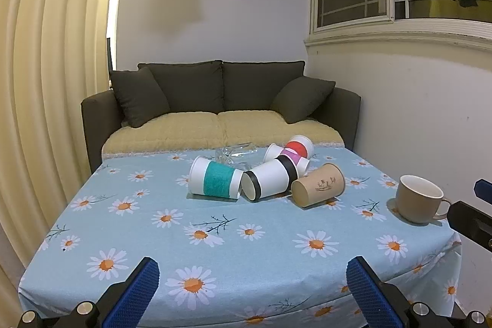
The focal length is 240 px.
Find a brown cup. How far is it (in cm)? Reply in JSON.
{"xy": [323, 184], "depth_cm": 40.4}
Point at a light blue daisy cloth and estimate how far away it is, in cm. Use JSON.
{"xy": [253, 276], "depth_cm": 27.6}
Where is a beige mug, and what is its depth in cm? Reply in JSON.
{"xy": [420, 198], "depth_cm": 34.3}
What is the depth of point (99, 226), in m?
0.335
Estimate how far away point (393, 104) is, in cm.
81.5
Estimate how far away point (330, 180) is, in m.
0.409
